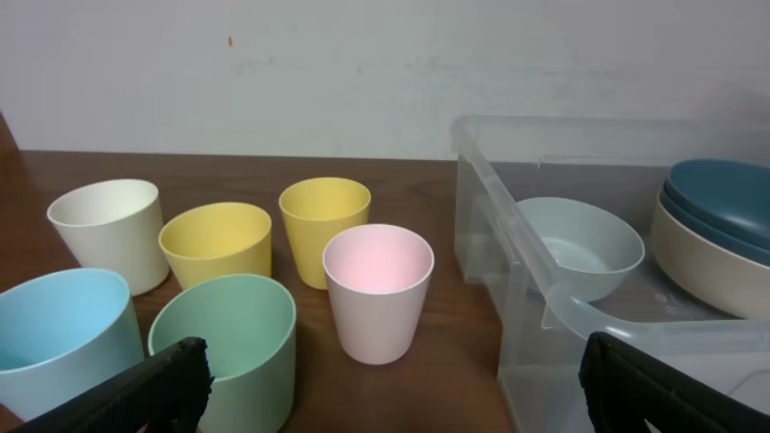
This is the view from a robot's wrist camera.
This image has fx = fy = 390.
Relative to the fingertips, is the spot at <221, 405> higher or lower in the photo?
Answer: The spot at <221, 405> is lower in the photo.
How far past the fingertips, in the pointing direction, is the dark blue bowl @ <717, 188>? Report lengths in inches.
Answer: The remaining forward travel before the fingers are even with the dark blue bowl @ <717, 188> is 9.3 inches.
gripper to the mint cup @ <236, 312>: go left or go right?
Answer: The mint cup @ <236, 312> is positioned to the gripper's left.
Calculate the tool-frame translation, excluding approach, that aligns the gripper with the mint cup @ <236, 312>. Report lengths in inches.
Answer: To center the mint cup @ <236, 312> on the tool axis, the gripper moves 3.8 inches to the left and 3.7 inches down.
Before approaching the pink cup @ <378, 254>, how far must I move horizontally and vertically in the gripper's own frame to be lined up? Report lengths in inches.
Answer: The alignment correction needed for the pink cup @ <378, 254> in gripper coordinates is 0.3 inches to the left and 3.4 inches down.
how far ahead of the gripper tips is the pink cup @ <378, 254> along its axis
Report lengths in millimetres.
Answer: Along the gripper's pointing direction, the pink cup @ <378, 254> lies ahead of the fingertips by 189 millimetres.
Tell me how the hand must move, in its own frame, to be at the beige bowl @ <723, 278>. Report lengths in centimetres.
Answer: In the tool frame, the offset from the fingertips to the beige bowl @ <723, 278> is 26.6 centimetres to the right, 10.5 centimetres down and 18.3 centimetres forward.
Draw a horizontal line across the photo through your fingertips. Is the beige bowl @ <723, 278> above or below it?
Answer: The beige bowl @ <723, 278> appears above the fingertips in the photo.
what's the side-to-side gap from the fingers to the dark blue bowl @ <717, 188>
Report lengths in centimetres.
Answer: To line the gripper up with the dark blue bowl @ <717, 188>, it needs to move 28.2 centimetres to the right.
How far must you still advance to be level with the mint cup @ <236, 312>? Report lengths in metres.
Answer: The axial distance from the jaws to the mint cup @ <236, 312> is 0.129 metres.
